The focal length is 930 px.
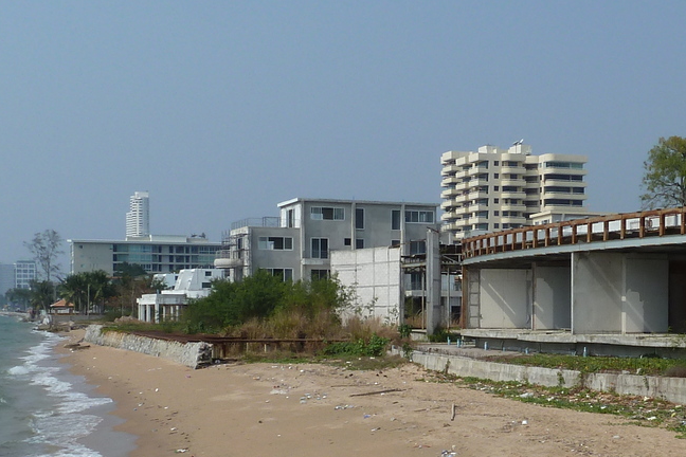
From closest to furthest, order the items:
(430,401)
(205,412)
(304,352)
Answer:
1. (430,401)
2. (205,412)
3. (304,352)

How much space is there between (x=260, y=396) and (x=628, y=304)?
1001 centimetres

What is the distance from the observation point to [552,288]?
30.7 metres

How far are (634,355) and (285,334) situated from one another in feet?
64.5

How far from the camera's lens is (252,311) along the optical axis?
4297cm

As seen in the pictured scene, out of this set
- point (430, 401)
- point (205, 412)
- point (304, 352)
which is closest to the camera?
point (430, 401)

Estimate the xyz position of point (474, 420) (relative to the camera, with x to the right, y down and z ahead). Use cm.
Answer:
(236, 346, 1628)

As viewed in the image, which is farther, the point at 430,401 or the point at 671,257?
the point at 671,257

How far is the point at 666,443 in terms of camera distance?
12740 millimetres

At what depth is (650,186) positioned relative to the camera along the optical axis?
143 feet

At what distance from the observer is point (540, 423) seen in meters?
15.3

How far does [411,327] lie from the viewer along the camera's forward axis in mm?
38762

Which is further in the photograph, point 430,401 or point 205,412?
point 205,412

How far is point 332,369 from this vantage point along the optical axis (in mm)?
29285

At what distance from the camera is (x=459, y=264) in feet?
114

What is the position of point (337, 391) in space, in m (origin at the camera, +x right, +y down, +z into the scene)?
(-0.13, 4.10, 23.06)

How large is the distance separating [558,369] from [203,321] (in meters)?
28.7

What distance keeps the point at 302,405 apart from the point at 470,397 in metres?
3.96

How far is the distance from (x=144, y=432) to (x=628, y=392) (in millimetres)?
10959

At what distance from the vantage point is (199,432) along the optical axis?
65.5 ft

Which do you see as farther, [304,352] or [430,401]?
[304,352]

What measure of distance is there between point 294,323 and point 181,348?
5.95m

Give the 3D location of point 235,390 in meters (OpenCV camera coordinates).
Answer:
(-3.02, 4.69, 26.85)
